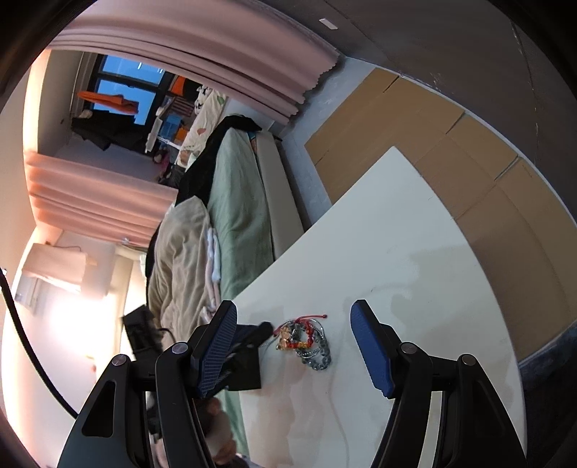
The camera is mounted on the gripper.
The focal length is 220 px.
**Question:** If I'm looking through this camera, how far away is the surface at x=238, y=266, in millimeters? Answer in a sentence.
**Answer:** From where the picture was taken, the surface at x=238, y=266 is about 582 mm away.

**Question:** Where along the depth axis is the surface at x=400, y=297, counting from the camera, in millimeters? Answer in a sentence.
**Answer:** The surface at x=400, y=297 lies at roughly 179 mm from the camera.

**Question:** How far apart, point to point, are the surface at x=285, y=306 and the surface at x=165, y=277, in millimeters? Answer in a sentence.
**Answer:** The surface at x=285, y=306 and the surface at x=165, y=277 sit about 711 mm from each other.

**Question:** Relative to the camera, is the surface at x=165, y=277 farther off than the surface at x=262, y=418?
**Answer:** yes

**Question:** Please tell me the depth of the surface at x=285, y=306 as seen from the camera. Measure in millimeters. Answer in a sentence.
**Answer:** The range from the camera to the surface at x=285, y=306 is 319 mm.

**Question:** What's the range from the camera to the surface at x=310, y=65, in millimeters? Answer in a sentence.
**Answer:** The scene depth at the surface at x=310, y=65 is 1105 mm.

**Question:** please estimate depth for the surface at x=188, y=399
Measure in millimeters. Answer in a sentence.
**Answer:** The surface at x=188, y=399 lies at roughly 52 mm from the camera.

